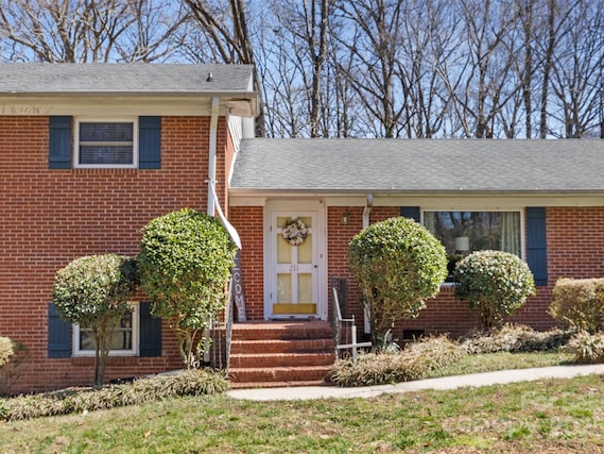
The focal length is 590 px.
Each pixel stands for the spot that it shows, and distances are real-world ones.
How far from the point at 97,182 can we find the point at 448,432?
6.39 metres

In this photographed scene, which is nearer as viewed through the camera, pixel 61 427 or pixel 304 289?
pixel 61 427

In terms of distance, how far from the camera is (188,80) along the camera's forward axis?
1032 centimetres

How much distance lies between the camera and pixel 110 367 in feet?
29.5

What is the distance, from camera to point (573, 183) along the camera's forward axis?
434 inches

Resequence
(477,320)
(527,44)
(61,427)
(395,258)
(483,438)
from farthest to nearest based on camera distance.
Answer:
1. (527,44)
2. (477,320)
3. (395,258)
4. (61,427)
5. (483,438)

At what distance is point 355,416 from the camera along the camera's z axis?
6309mm

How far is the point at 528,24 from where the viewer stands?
24053mm

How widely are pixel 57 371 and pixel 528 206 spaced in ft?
27.9

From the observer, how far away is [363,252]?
911 cm

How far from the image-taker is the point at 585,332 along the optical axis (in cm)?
885

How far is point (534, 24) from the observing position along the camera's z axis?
2422 cm

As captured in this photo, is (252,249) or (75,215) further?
(252,249)

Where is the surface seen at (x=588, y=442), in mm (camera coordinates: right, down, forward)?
(2422, 1822, 5027)

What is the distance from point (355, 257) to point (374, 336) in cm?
134

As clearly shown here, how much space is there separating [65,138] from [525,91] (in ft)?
68.6

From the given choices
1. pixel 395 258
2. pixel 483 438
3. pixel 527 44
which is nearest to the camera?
pixel 483 438

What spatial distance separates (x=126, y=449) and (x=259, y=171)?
659 centimetres

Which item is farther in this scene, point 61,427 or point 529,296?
point 529,296

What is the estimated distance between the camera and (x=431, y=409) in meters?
6.29

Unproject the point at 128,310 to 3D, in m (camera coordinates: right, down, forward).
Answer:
(-2.40, 1.17, 8.14)

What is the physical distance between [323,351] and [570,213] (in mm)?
5467

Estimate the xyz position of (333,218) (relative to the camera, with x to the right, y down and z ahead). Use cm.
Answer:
(58, -15, 1078)
